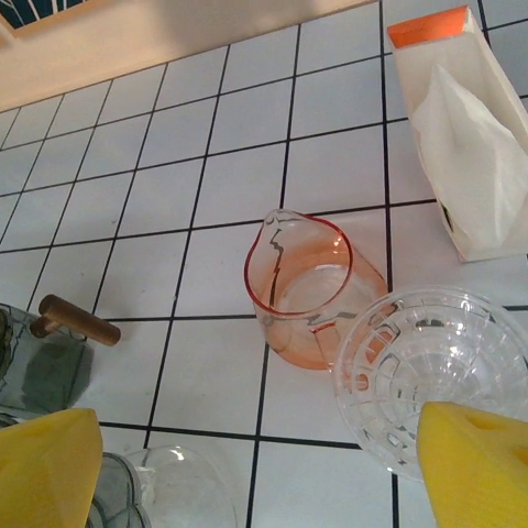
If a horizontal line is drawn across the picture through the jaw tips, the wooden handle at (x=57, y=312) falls above it.
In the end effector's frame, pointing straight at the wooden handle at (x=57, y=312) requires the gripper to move down.
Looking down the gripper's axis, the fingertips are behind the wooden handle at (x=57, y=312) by 0.232 m.
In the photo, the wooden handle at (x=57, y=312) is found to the left of the gripper.
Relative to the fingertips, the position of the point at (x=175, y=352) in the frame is higher.
